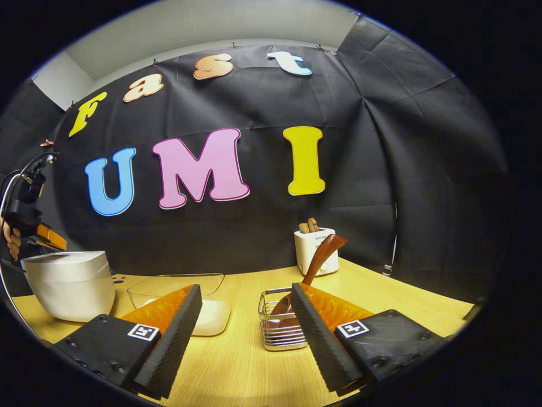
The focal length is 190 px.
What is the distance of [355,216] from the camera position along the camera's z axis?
0.717 meters

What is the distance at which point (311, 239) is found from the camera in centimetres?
58.5

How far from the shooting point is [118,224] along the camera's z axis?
1.878 ft

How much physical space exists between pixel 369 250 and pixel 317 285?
0.389 meters

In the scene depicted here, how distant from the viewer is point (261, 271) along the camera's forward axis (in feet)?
2.449

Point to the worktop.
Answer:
[238,367]

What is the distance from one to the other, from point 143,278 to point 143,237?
9.78 inches

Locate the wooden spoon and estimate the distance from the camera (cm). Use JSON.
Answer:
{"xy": [318, 263], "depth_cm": 24.4}

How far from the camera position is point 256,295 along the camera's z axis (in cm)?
48.2

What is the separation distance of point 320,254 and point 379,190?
63.1 cm

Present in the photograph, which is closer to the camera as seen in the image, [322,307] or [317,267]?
[322,307]

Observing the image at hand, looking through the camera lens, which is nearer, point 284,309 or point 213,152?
point 284,309

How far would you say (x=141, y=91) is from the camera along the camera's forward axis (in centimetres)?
53.2

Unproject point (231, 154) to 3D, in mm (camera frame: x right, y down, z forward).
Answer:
(-144, -210, 644)

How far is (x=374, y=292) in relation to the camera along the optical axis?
1.160 feet

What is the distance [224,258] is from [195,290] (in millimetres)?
638

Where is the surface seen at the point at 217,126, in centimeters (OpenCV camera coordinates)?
(-19.8, -34.6, 63.0)

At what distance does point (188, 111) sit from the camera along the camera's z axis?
600mm

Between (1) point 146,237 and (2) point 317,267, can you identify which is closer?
(2) point 317,267
